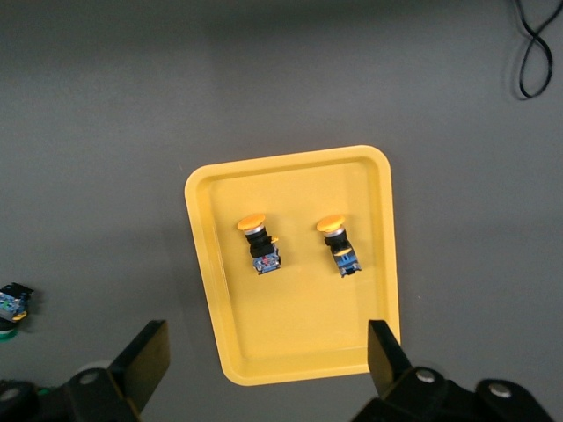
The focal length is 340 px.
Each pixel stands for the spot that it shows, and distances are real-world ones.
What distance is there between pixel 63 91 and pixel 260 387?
0.521 metres

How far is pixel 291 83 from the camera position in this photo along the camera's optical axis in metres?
0.439

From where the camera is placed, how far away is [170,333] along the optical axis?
0.527m

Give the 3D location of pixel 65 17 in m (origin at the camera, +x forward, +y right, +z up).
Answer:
(0.422, -0.273, 0.244)

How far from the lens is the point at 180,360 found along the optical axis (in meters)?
0.538

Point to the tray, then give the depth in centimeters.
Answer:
(290, 176), 46.5 centimeters

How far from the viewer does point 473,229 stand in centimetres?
48.4

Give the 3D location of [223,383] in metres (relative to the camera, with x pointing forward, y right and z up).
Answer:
(0.548, -0.097, -0.278)

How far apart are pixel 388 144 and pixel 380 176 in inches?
1.97

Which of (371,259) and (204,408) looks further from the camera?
(204,408)

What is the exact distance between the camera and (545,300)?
0.510 metres

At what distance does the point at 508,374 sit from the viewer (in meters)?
0.542

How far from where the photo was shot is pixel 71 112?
1.473ft

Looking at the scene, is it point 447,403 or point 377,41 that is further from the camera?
point 377,41

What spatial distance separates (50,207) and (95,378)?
0.467m

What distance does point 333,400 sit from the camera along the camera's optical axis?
556 millimetres

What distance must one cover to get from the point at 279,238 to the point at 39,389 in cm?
46.5
